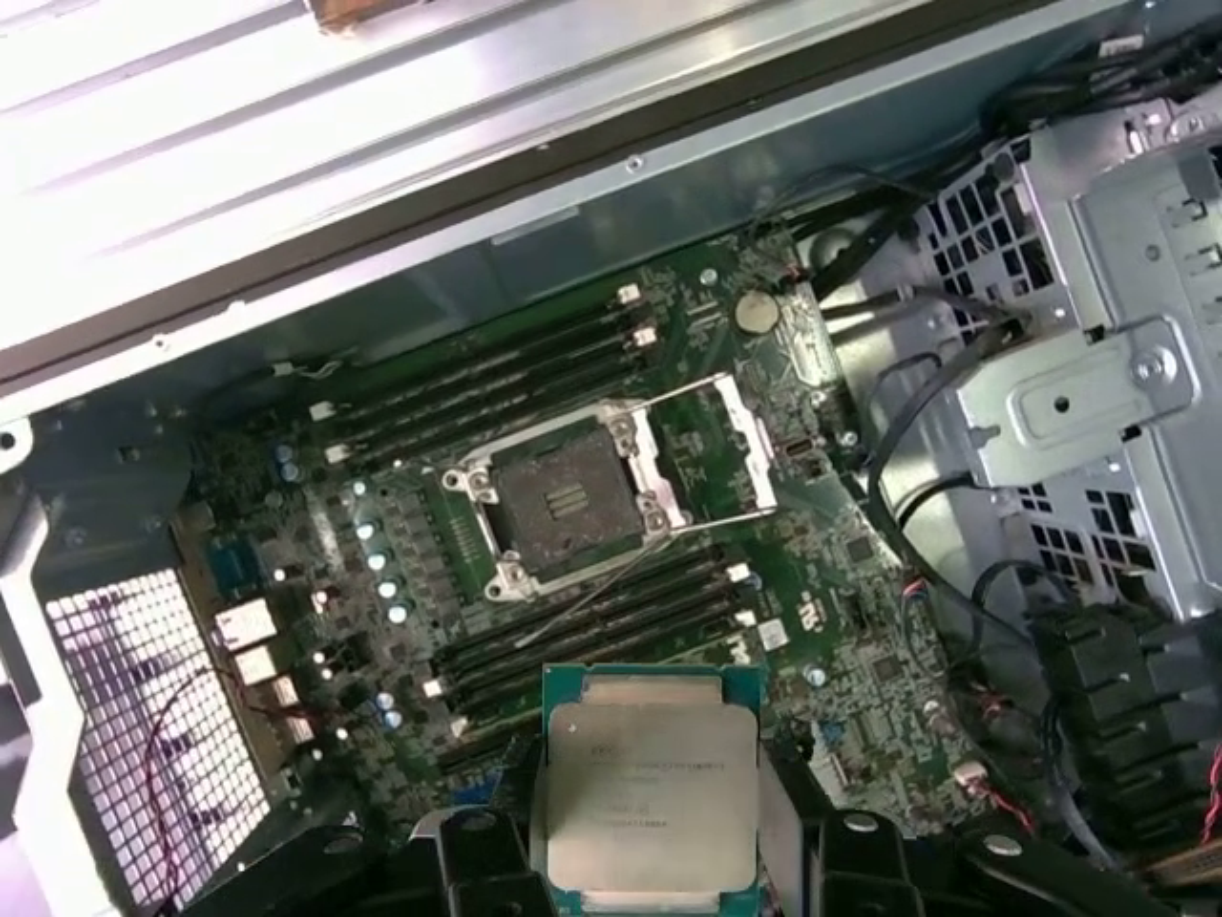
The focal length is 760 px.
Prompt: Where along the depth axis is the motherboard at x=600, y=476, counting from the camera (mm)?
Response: Looks like 355 mm.

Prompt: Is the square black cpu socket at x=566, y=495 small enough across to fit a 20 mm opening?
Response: No

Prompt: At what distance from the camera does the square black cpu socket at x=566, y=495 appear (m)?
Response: I'd estimate 0.355 m.

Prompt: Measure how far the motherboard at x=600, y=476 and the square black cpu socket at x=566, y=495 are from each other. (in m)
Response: Straight line: 0.018 m.

